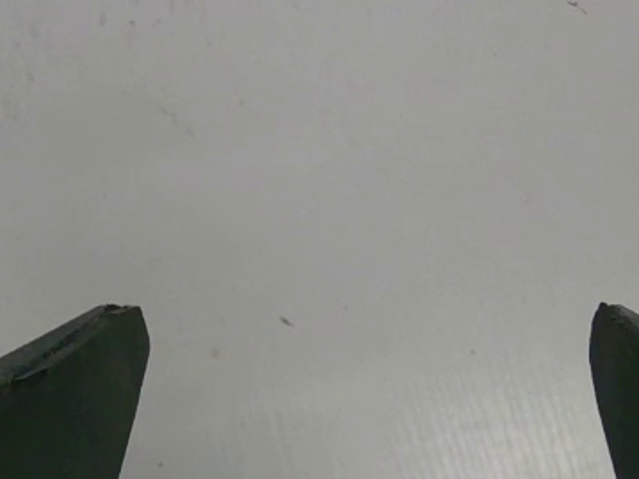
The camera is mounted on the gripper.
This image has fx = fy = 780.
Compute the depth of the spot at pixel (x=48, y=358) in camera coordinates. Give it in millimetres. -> 112 millimetres.
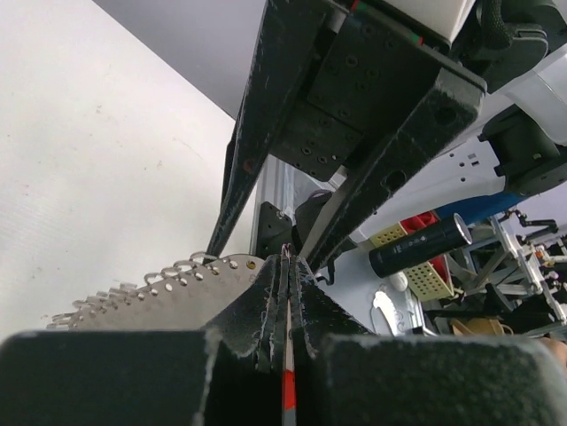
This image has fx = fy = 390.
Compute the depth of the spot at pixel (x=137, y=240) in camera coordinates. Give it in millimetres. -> 433 millimetres.
